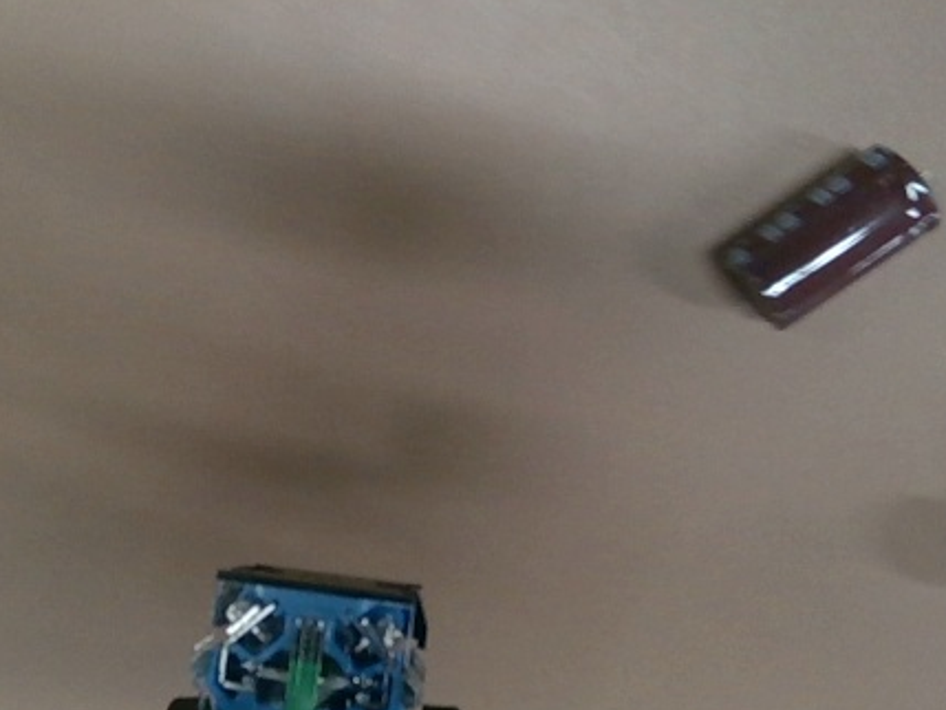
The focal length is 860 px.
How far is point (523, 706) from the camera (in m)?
0.34
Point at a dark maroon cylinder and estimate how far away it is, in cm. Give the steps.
Location: (867, 206)
Edge pixels: (800, 190), (859, 275)
Apparent size = sqrt((859 - 800)^2 + (275 - 190)^2) = 103 px
Actual size: about 3.0 cm
Depth = focal length * actual size / apparent size = 860 * 3.0 / 103 = 25.0 cm
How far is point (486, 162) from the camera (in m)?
0.27
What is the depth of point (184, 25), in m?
0.26
